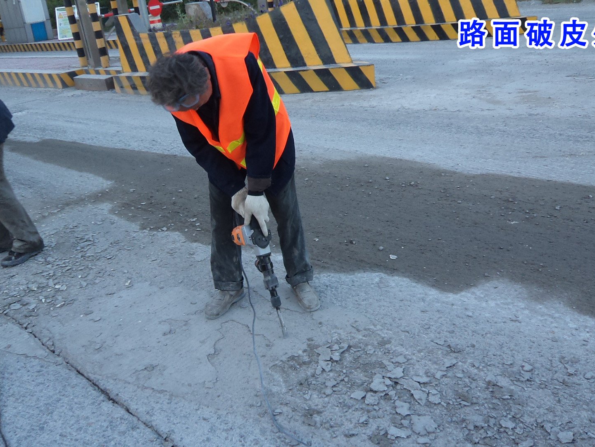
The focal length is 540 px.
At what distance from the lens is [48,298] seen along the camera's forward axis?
11.4 feet

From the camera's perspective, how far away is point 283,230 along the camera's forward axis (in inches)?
120

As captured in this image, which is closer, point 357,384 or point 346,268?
point 357,384

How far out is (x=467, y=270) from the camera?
3370 millimetres

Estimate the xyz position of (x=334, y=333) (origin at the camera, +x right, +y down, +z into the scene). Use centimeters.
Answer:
(20, 58, 288)

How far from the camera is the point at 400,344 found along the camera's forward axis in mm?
2751

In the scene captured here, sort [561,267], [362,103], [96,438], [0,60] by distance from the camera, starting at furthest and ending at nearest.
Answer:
[0,60], [362,103], [561,267], [96,438]

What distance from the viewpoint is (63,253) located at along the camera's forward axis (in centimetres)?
405

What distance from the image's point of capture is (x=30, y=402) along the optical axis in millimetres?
2611

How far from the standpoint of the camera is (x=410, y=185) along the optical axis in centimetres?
465

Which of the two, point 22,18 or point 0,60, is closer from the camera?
point 0,60

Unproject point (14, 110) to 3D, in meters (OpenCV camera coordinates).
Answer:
(-5.12, -2.04, 9.67)

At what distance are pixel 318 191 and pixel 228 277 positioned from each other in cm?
177

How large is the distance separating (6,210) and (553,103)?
584 centimetres

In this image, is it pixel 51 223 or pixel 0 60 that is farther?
pixel 0 60

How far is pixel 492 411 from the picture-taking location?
2313 mm

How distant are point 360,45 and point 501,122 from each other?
7.37 m

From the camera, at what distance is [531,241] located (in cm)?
363

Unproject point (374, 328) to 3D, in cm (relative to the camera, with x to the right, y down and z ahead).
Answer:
(41, 56, 289)

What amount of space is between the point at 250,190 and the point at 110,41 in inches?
702

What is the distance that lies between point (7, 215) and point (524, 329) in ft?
11.5

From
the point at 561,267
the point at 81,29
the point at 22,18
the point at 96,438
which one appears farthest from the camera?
the point at 22,18

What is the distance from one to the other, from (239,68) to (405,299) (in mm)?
1607
